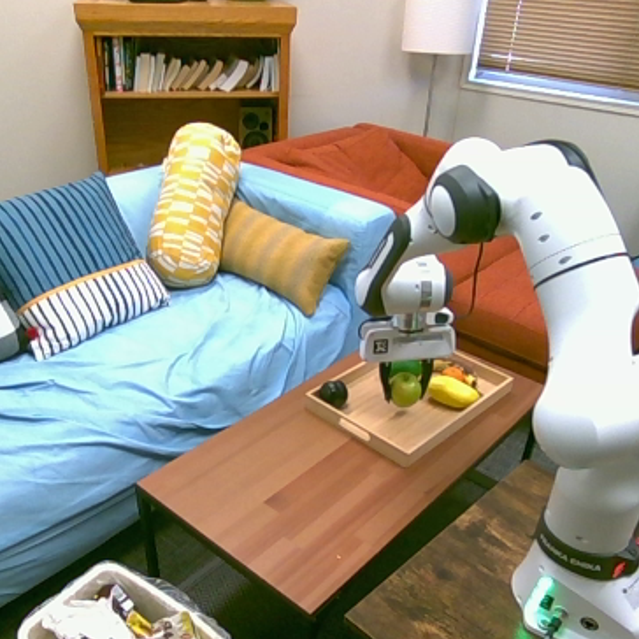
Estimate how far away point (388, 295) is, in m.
1.259
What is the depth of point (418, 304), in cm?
128.4
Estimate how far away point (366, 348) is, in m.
1.431
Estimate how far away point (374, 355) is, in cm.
143.9
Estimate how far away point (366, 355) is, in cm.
143.7
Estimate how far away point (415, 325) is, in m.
1.397
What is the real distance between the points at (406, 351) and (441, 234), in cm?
38.7
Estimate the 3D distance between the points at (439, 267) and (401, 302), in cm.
9.7
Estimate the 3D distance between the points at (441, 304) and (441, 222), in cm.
24.2
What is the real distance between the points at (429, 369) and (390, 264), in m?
0.361
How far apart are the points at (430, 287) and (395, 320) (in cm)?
14.8
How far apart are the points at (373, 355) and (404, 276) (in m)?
0.218
